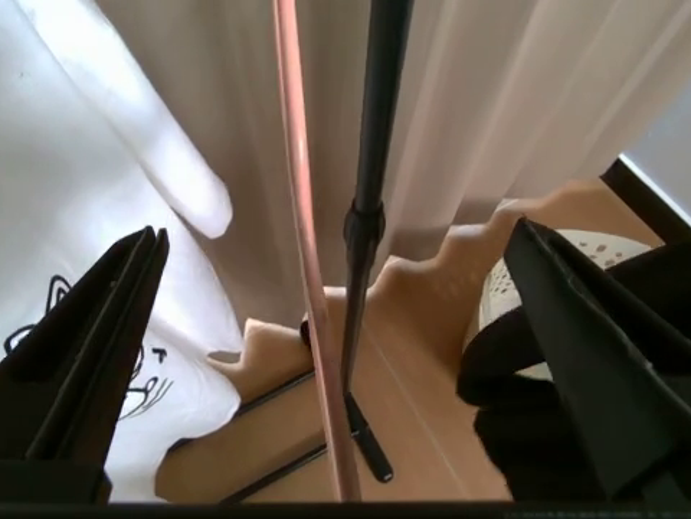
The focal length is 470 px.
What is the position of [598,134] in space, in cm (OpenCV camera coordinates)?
(59.2, -29.4, 115.7)

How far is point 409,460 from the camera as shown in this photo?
1.048 m

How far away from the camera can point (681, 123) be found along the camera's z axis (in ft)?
3.844

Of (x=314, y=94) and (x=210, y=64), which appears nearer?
(x=210, y=64)

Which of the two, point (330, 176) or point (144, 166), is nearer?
point (144, 166)

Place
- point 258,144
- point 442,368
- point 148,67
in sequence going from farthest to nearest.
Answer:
point 442,368
point 258,144
point 148,67

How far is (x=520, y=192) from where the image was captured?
1.309 metres

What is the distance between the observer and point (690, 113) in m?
1.145

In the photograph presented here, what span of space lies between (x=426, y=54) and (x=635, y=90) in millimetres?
711

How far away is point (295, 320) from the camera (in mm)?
1140

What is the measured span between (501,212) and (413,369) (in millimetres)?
531

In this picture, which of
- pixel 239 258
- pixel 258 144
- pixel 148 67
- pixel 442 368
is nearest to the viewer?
pixel 148 67

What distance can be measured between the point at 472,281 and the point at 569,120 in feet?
1.483

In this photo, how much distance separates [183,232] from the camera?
48.5 centimetres

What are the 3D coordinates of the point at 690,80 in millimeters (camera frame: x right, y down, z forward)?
(758, -396, 1104)

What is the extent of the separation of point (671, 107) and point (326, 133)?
95.2 cm

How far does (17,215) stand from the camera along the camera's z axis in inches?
10.66

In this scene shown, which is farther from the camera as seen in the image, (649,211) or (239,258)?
(649,211)

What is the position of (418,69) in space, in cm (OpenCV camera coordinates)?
(8.5, -22.5, 56.6)

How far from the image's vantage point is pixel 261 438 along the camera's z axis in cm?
105.2

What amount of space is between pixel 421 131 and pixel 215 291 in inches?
16.44

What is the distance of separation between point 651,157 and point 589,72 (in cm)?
55.0

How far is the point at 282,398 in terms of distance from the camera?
43.19 inches
